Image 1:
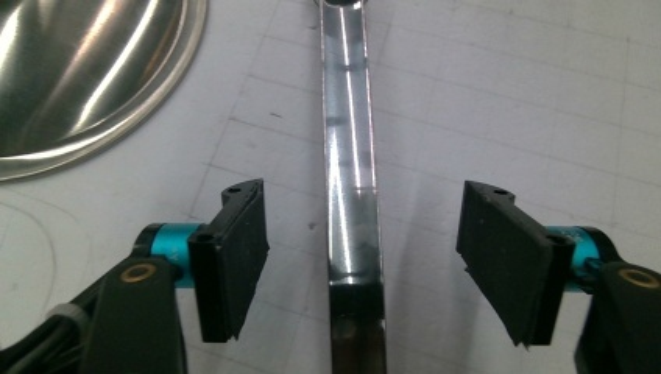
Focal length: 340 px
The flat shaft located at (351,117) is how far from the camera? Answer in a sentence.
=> By my estimate, the flat shaft located at (351,117) is 4.6 inches from the camera.
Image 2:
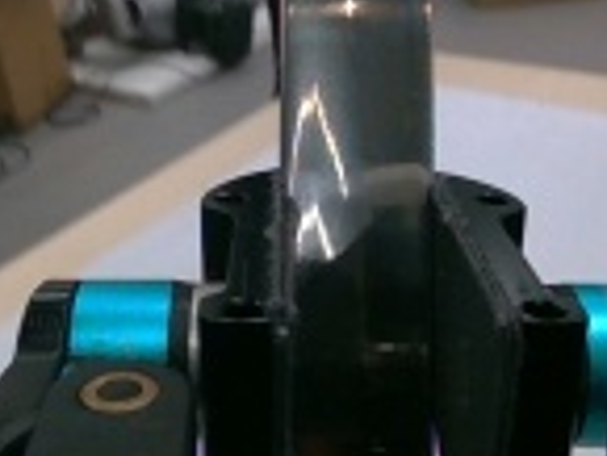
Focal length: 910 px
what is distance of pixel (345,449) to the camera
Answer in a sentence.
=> The estimated depth of pixel (345,449) from the camera is 3.5 inches.
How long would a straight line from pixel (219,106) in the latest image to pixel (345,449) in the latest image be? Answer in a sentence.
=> The direct distance between pixel (219,106) in the latest image and pixel (345,449) in the latest image works out to 88.6 inches.
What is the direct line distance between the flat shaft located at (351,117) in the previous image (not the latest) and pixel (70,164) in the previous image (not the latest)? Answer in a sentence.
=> The flat shaft located at (351,117) in the previous image (not the latest) and pixel (70,164) in the previous image (not the latest) sit about 4.1 inches from each other.
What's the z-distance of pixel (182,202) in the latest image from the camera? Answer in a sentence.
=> Pixel (182,202) in the latest image is at a depth of 22.8 inches.
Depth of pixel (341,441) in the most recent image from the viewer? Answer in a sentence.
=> Relative to the camera, pixel (341,441) in the most recent image sits at a depth of 3.5 inches.
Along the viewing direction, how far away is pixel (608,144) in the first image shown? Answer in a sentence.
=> The camera is separated from pixel (608,144) in the first image shown by 5.0 inches.
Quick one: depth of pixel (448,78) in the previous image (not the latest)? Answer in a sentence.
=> Pixel (448,78) in the previous image (not the latest) is at a depth of 5.2 inches.
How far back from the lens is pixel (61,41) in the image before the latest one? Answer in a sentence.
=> The scene depth at pixel (61,41) in the image before the latest one is 5.1 inches.
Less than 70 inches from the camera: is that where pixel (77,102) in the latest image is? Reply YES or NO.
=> NO
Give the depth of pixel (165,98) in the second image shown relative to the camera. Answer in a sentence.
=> The scene depth at pixel (165,98) in the second image shown is 93.2 inches.
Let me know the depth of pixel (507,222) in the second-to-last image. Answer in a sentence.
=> The scene depth at pixel (507,222) in the second-to-last image is 3.0 inches.
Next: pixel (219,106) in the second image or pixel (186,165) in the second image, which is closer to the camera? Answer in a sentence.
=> Between pixel (219,106) in the second image and pixel (186,165) in the second image, the lens is nearest to pixel (186,165) in the second image.
